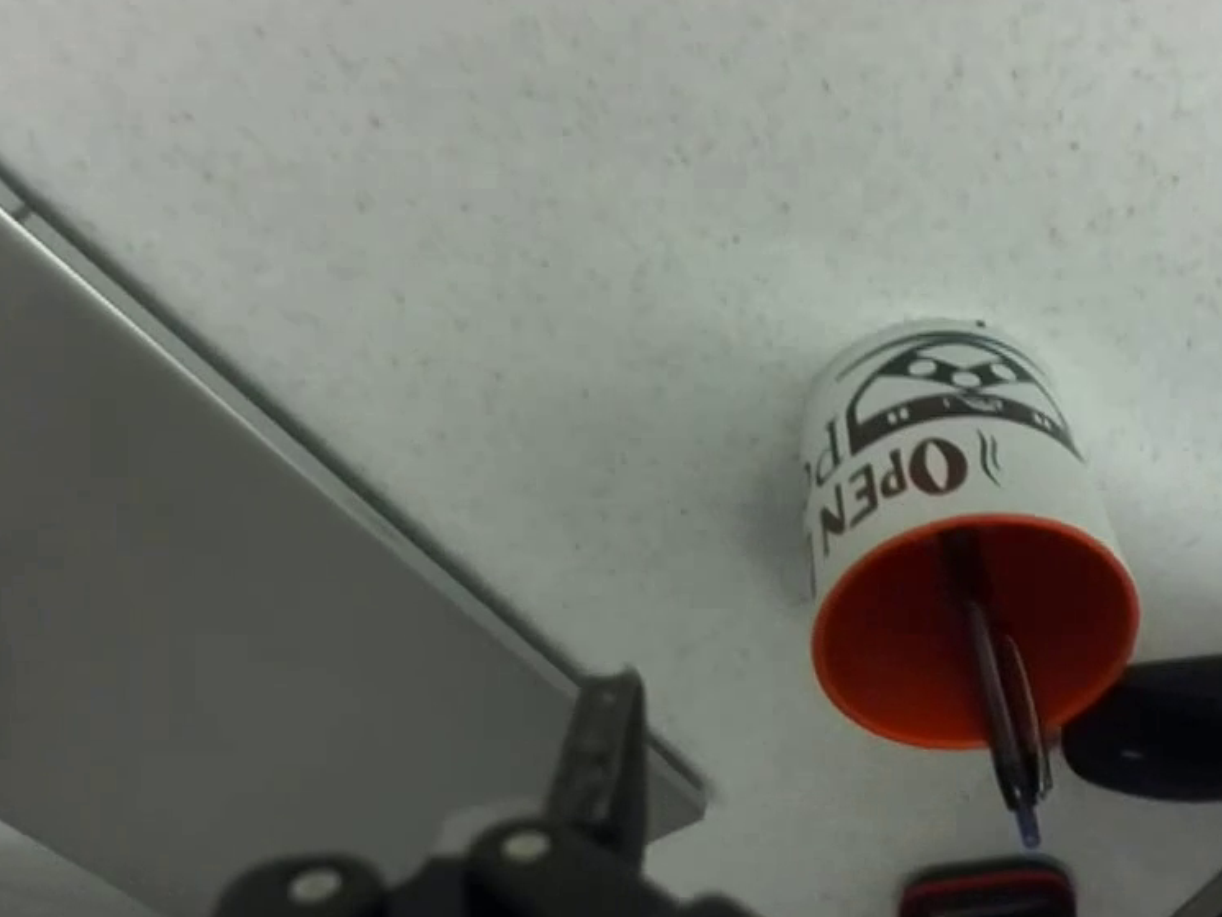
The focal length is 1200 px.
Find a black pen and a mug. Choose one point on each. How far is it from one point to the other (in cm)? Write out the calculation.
Black pen: at (998, 704), depth ≈ 32.2 cm
Mug: at (950, 492), depth ≈ 28.2 cm
Offset in the image plane ≈ 5.8 cm
Depth offset = 32.2 − 28.2 = 4.0 cm
Total distance = √(offset in the image plane² + depth offset²) = √(5.8² + 4.0²) = 7.0 cm
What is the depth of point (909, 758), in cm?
47.4
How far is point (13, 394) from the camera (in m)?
0.35
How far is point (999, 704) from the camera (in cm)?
32.1
